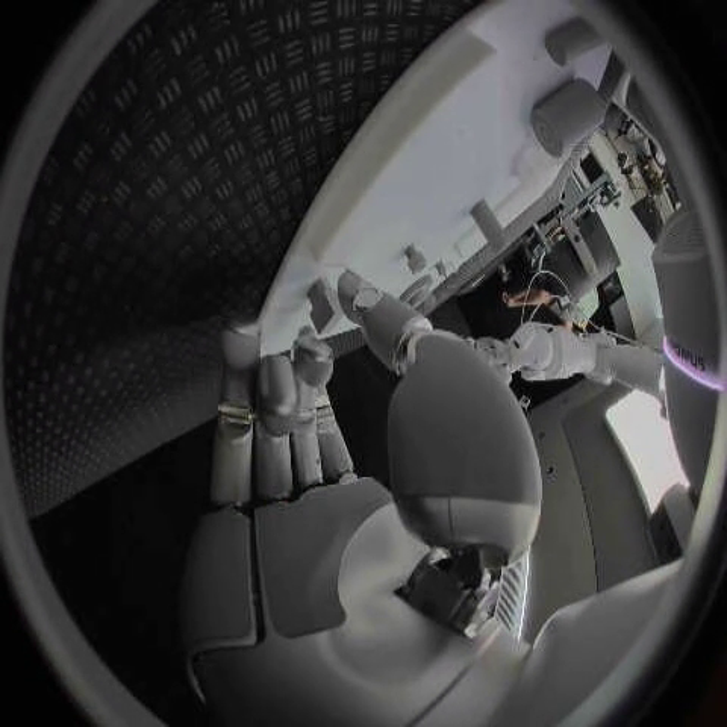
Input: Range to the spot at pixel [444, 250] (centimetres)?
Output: 22.4cm or so.
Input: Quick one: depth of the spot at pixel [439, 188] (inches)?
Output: Roughly 3.5in from the viewpoint.
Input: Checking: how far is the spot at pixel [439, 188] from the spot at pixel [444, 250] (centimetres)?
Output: They're about 15.3cm apart.
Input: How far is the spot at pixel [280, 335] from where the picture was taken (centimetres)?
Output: The depth is 16.3cm.
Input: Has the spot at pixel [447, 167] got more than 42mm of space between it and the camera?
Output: Yep
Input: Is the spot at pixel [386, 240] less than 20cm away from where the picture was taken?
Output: Yep
